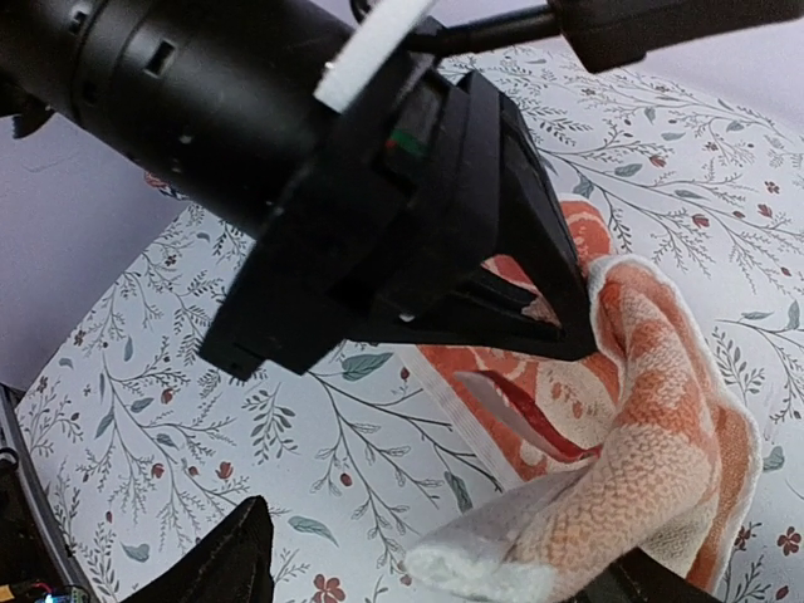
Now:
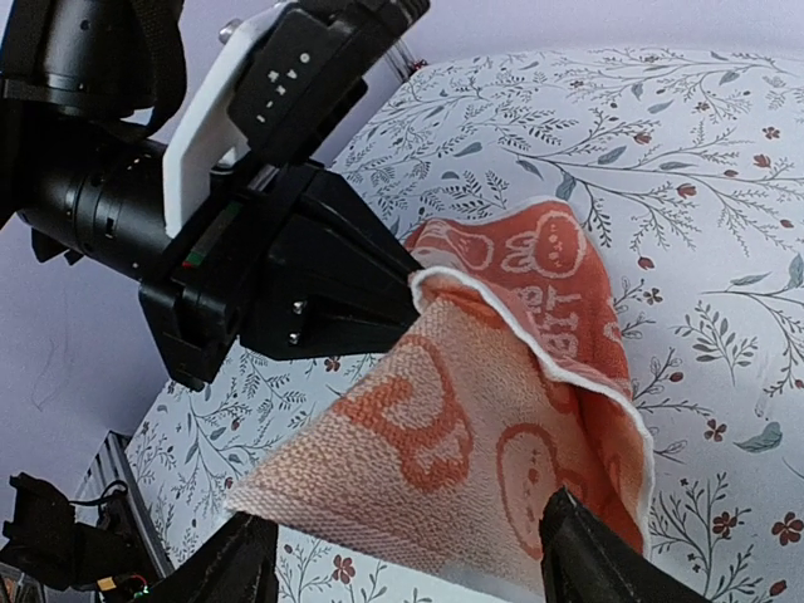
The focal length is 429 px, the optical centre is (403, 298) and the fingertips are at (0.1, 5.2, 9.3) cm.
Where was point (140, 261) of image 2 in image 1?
[200, 134]
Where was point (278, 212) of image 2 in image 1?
[491, 123]
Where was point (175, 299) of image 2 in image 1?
[397, 209]
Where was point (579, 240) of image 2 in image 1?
[610, 248]
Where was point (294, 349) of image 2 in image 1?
[400, 329]
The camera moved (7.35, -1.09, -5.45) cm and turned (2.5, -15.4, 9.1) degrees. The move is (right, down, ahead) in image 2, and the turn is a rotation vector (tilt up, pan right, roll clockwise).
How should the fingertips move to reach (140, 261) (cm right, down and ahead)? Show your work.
In image 1: (200, 134)
Lens distortion: too large to triangulate
Estimated depth ≈ 13.5 cm
Right of the camera ≈ -9.6 cm
Down from the camera ≈ -1.3 cm
Offset = (right, down, depth) - fingertips = (-9.6, -1.3, 13.5) - (0.1, 5.2, 9.3) = (-9.7, -6.5, 4.2) cm
Between the fingers? no
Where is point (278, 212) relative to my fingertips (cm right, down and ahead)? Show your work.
In image 1: (491, 123)
Lens distortion: small
With the camera's turn undone = (491, 123) rotated by (-2.5, 15.4, -9.1) degrees = (587, 108)
Parallax in x = 587 - 278 = 309 px
Pixels from centre = 587 - 403 = 184 px
Depth = (focal length * move right - pixels from centre * move ahead) / parallax = (429 * 7.35 - 184 * (-5.45)) / 309 = (3153.15 - (-1002.8)) / 309 = 4155.95 / 309 = 13.4 cm
Right of the camera ≈ -4.1 cm
Down from the camera ≈ -2.8 cm
Offset = (right, down, depth) - fingertips = (-4.1, -2.8, 13.4) - (0.1, 5.2, 9.3) = (-4.2, -8.0, 4.1) cm
Between the fingers? no
